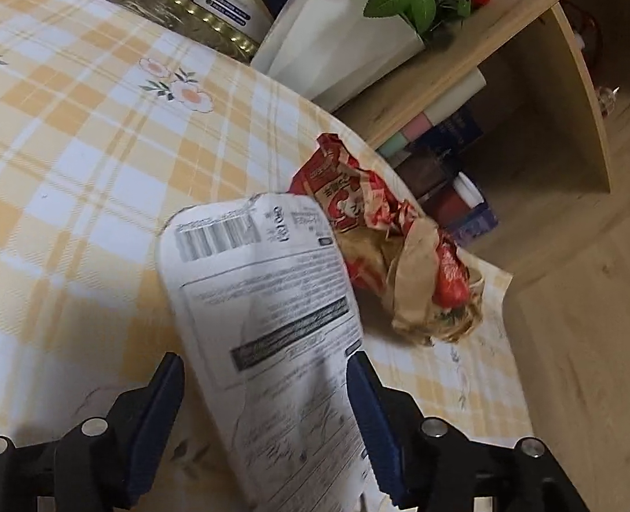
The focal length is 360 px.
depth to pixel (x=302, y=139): 33.6 centimetres
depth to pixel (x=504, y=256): 66.9 centimetres
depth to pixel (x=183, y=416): 11.3 centimetres
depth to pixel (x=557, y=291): 64.9 centimetres
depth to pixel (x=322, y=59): 36.4 centimetres
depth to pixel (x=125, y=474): 5.7 centimetres
